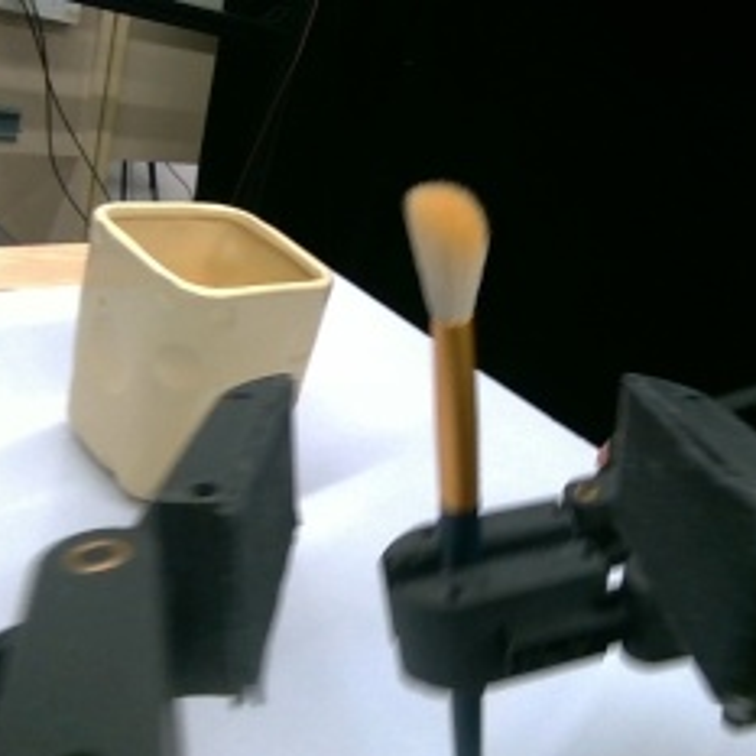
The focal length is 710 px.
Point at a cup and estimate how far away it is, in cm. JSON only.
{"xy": [183, 283], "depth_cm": 24.9}
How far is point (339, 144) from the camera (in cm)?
127.4
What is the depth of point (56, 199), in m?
1.565
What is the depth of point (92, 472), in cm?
31.0
